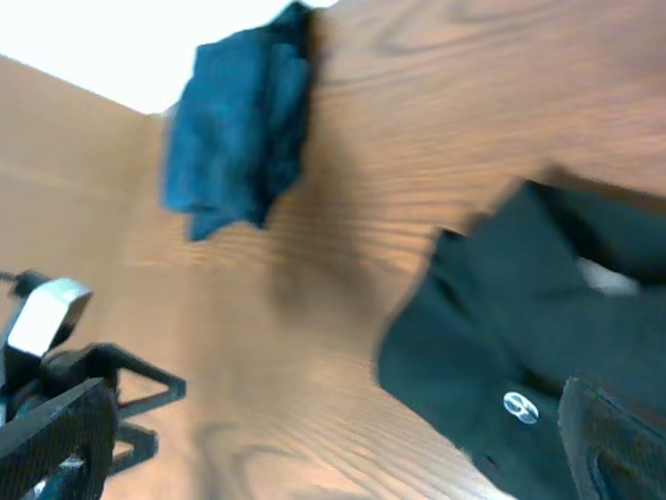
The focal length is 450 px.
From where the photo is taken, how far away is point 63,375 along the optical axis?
31.5 centimetres

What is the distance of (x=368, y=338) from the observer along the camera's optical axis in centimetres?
39.6

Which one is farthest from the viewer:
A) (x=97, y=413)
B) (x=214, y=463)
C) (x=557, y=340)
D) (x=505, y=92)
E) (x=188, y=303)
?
(x=188, y=303)

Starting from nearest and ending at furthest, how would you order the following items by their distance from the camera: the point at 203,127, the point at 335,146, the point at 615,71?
the point at 615,71 → the point at 335,146 → the point at 203,127

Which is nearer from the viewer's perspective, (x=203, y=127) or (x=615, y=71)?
(x=615, y=71)

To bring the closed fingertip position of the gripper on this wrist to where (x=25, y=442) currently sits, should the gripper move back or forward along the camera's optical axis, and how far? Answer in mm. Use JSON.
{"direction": "back", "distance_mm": 26}

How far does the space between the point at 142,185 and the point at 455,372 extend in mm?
856

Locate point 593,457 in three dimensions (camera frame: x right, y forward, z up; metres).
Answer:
(0.049, 0.084, -0.039)

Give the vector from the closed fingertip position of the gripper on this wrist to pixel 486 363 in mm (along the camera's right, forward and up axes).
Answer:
(89, 166, -31)

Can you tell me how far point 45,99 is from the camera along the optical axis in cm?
89.2

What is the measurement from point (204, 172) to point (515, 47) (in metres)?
0.378

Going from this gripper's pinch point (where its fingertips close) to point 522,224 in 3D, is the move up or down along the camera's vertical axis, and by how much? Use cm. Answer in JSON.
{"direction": "up", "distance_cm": 4.9}

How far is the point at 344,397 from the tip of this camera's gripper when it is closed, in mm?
322

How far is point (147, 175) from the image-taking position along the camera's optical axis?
939 mm

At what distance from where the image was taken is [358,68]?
0.485 metres

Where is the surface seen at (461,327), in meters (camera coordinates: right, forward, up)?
(0.080, 0.280, -0.048)

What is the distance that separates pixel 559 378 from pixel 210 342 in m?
0.467

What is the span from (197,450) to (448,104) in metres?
0.497

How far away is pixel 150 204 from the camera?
2.907ft

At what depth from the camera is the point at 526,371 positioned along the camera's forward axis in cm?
24.4

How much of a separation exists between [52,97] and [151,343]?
21.95 inches

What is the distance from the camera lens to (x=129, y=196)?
99.9 cm

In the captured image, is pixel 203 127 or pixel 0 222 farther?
pixel 0 222

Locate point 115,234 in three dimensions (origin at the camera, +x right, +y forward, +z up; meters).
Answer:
(-0.476, 0.985, 0.035)

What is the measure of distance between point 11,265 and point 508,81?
93.1cm

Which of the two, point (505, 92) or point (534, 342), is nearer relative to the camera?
point (534, 342)

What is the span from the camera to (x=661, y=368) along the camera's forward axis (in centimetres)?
19.8
